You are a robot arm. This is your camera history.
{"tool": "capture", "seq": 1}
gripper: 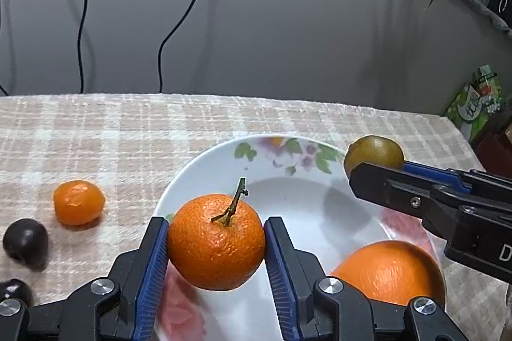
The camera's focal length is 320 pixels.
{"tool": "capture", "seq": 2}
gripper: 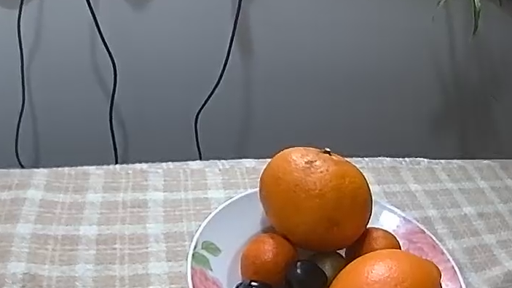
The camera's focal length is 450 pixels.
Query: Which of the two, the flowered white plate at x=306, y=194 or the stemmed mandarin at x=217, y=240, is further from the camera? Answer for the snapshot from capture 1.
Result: The flowered white plate
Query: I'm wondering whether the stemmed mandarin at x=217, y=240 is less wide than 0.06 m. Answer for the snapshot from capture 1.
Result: Yes
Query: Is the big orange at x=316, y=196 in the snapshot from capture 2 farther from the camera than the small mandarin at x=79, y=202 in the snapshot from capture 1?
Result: Yes
